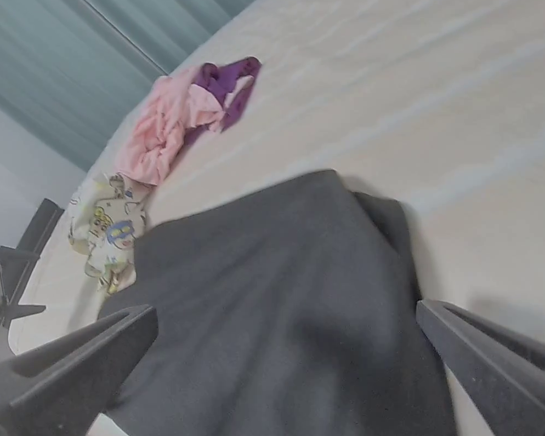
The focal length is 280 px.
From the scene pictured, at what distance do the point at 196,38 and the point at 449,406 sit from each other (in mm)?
1844

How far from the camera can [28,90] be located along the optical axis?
1.759 m

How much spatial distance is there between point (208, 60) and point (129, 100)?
1.392 metres

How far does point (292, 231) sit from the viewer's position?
166mm

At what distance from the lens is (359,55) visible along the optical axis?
0.841 ft

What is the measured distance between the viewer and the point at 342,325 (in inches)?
4.64

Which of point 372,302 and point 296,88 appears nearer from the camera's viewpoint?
point 372,302

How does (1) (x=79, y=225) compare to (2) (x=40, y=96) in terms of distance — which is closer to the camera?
(1) (x=79, y=225)

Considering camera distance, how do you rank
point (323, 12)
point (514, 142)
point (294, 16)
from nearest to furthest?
point (514, 142), point (323, 12), point (294, 16)

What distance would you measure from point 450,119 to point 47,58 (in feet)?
8.128

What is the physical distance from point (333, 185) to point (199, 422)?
0.154 meters

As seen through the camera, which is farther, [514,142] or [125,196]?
[125,196]

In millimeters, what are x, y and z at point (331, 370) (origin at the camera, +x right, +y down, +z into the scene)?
(24, 63, 112)

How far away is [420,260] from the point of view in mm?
135

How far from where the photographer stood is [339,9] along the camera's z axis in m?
0.350

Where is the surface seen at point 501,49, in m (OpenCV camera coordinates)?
(0.164, -0.112, 0.142)

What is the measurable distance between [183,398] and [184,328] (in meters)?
0.045

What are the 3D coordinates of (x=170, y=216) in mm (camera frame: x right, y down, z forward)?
(-134, 0, 367)

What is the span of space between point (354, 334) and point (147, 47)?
6.407 ft

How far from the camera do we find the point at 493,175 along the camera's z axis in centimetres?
12.2

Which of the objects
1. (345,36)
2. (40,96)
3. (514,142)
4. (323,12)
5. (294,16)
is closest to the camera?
(514,142)

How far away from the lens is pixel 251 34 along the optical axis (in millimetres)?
617

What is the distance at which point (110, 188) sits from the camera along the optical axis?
16.17 inches
